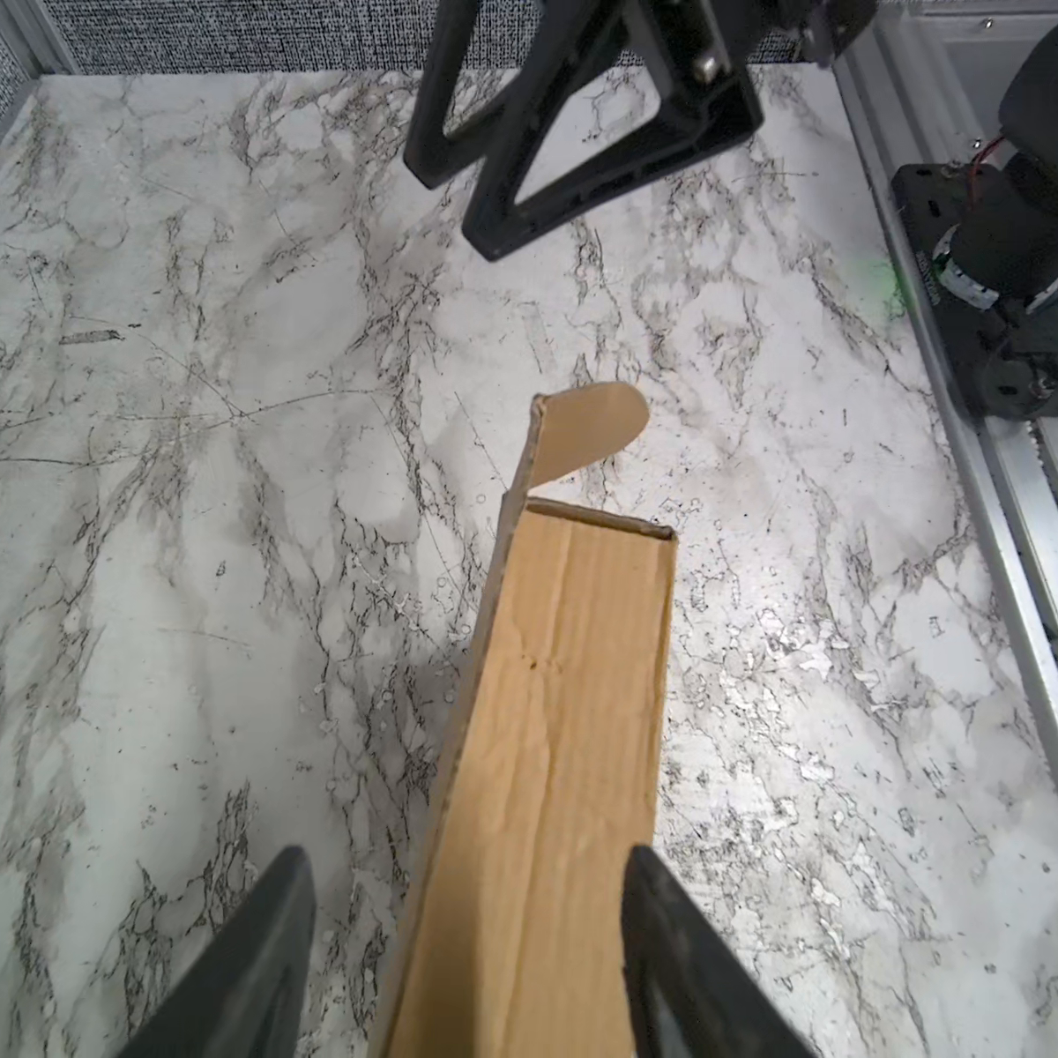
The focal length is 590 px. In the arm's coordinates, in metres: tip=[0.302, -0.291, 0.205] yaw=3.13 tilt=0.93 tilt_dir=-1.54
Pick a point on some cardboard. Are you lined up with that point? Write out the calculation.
Cardboard: at (508, 945)
Spot straight below the gripper: (463, 869)
Error right in the picture ≈ 0.009 m
Error up in the picture ≈ -0.013 m
Picture right, in the arm's axes = (cos(yaw), sin(yaw)) = (cos(3.13), sin(3.13)) = (-1.000, 0.012)
Picture up, in the arm's axes = (-sin(yaw), cos(yaw)) = (-0.012, -1.000)
Move = error right × picture right + error up × picture up = 0.009 × (-1.000, 0.012) + (-0.013) × (-0.012, -1.000) = (-0.009, 0.013) m
New position = tip + move = (0.302, -0.291) + (-0.009, 0.013) = (0.293, -0.278) m
Length of the move = √((-0.009)² + 0.013²) = 0.016 m
Lined up (within 0.02 m)? 0.016 < 0.02, so yes
